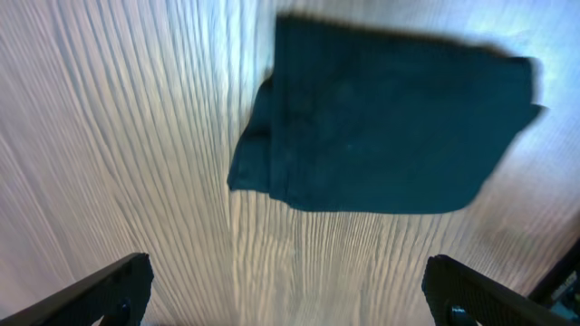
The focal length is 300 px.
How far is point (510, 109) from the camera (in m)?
0.204
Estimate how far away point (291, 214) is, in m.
0.309
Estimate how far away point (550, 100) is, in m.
0.226
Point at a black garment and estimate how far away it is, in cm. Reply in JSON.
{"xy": [391, 113], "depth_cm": 20.8}
